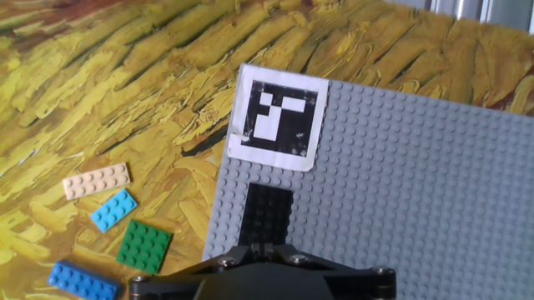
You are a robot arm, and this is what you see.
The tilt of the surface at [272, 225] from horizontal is 1 deg.
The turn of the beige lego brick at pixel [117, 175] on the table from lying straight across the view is 16 deg.
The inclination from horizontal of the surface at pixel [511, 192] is 1 deg.
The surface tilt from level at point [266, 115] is 1 deg.
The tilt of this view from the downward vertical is 2 deg.
